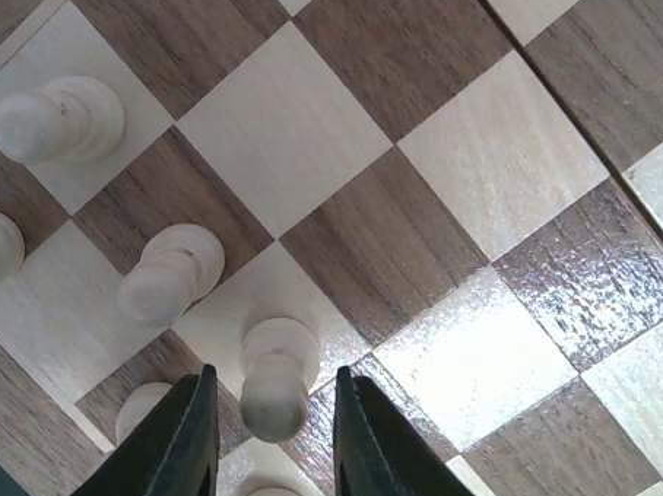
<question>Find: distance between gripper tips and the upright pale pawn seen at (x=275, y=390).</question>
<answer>The upright pale pawn seen at (x=275, y=390) is located 0.5 cm from the end effector's fingertips.</answer>
